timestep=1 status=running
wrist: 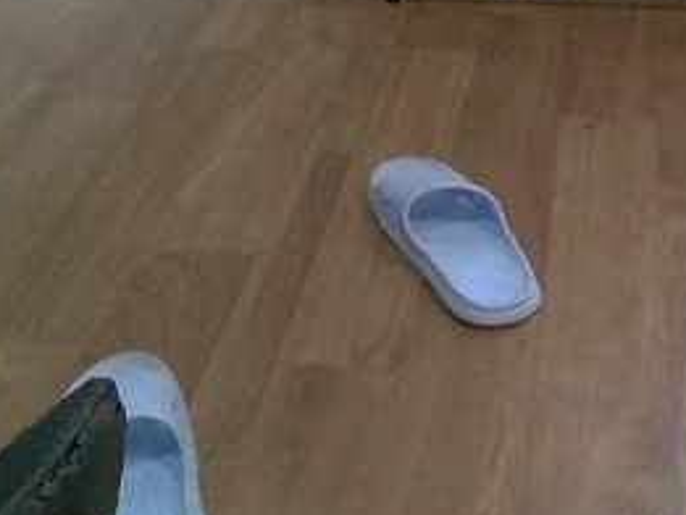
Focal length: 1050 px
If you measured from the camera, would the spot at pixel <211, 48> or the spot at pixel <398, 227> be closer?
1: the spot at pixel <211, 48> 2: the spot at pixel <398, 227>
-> 2
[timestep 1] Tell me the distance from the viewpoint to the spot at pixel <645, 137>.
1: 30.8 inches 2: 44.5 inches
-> 2
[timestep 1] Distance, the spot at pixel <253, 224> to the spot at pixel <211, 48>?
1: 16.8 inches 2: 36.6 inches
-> 1
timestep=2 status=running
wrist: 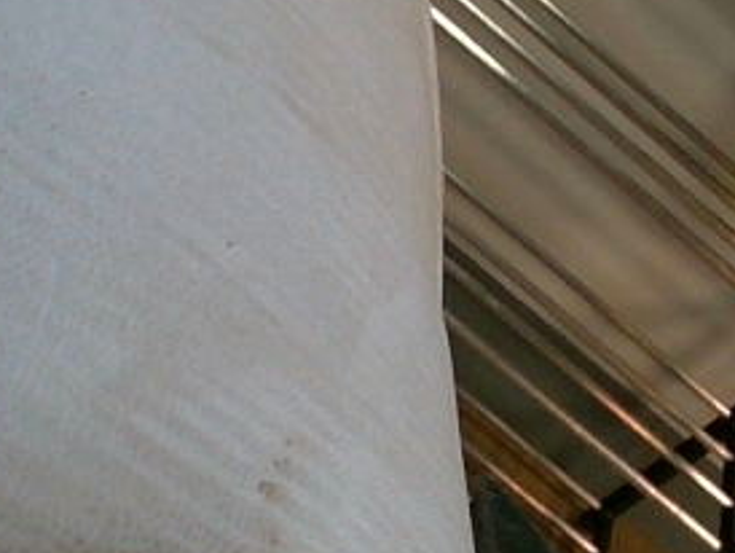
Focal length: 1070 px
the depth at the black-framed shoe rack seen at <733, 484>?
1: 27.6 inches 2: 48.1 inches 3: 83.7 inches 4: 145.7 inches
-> 1
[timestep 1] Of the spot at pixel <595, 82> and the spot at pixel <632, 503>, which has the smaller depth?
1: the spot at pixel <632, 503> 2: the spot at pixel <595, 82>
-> 1
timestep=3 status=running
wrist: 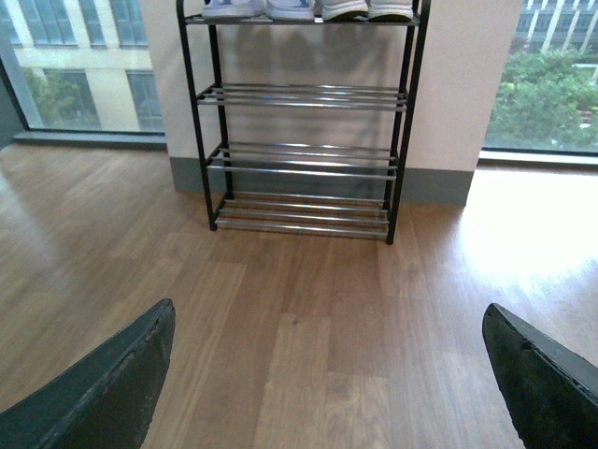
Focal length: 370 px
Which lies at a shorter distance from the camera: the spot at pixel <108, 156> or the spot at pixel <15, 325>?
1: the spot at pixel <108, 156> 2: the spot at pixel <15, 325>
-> 2
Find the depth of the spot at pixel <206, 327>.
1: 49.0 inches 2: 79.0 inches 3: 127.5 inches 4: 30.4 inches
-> 4
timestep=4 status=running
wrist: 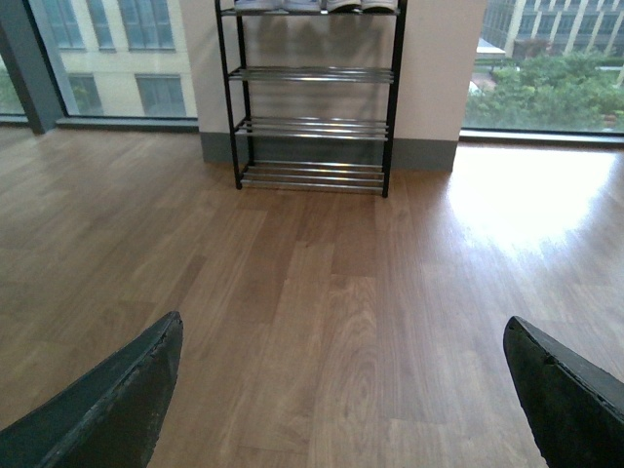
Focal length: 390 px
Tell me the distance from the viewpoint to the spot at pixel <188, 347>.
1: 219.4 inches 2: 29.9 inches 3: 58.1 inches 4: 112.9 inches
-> 2
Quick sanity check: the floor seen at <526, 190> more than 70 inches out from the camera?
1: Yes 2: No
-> 2
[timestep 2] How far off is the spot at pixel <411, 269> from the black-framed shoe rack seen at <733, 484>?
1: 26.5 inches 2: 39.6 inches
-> 1
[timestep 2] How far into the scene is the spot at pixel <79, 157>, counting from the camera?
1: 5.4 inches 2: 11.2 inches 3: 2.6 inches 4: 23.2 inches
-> 3
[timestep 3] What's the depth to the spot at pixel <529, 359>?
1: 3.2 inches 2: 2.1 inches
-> 1
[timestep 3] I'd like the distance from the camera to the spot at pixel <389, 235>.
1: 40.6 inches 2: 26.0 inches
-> 1
